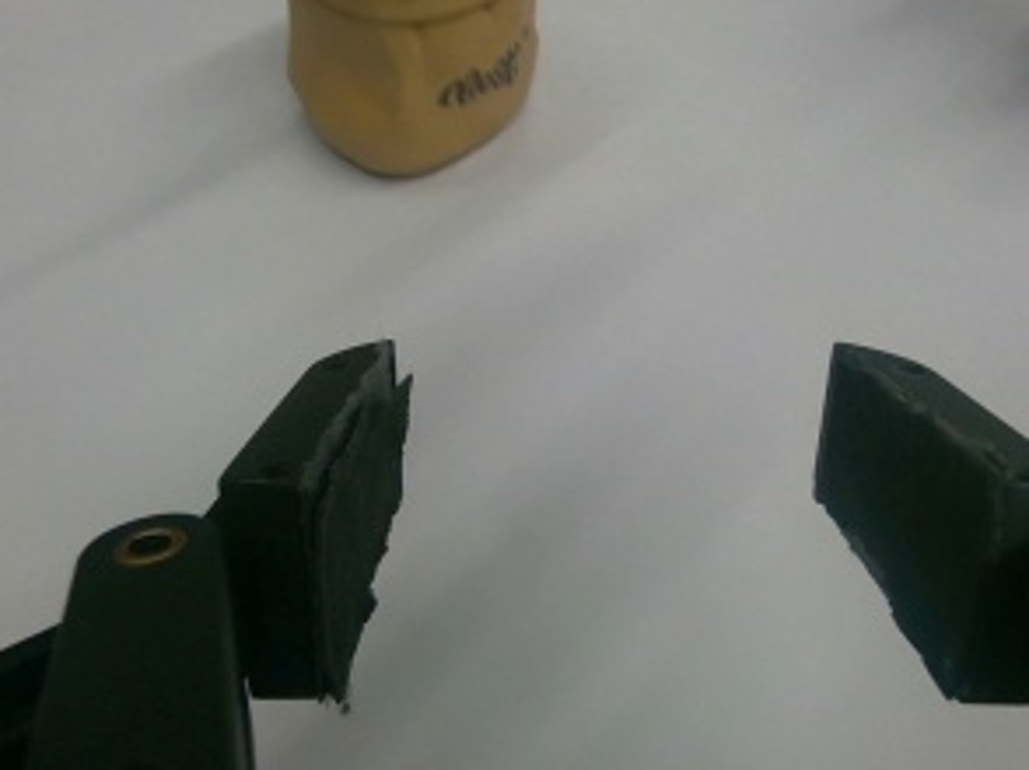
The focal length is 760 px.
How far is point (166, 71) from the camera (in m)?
0.282
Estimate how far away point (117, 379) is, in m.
0.215
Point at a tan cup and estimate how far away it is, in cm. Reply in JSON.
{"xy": [411, 43], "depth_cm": 21.9}
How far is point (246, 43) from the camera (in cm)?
29.3
